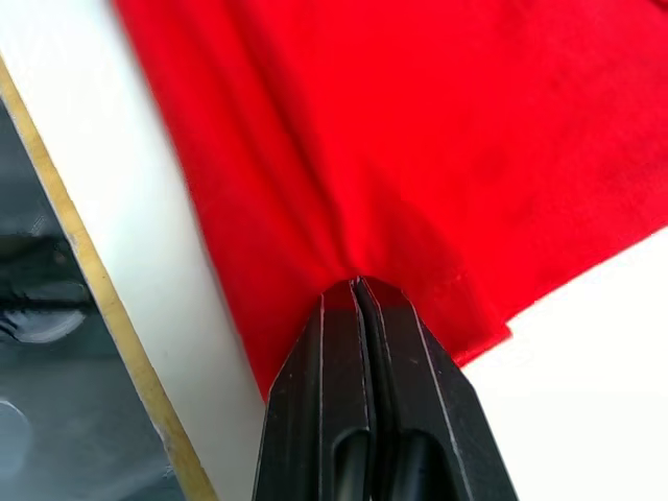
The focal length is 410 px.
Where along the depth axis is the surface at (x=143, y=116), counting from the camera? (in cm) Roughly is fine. Relative to the camera, the surface at (x=143, y=116) sits at a depth of 12 centimetres.
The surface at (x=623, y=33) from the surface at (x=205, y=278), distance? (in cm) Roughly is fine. Measured in 3D, the distance from the surface at (x=623, y=33) to the surface at (x=205, y=278) is 14 centimetres.
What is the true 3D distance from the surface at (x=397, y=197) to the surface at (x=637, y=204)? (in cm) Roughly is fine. The actual distance between the surface at (x=397, y=197) and the surface at (x=637, y=204) is close to 6 centimetres.
